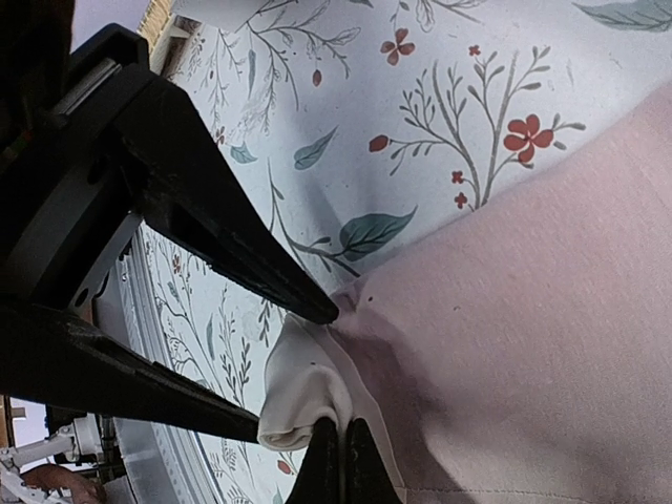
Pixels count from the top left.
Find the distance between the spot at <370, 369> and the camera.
approx. 10.5 centimeters
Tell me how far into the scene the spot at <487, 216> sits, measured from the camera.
approx. 8.4 centimeters
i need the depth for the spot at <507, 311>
approx. 7.8 centimeters
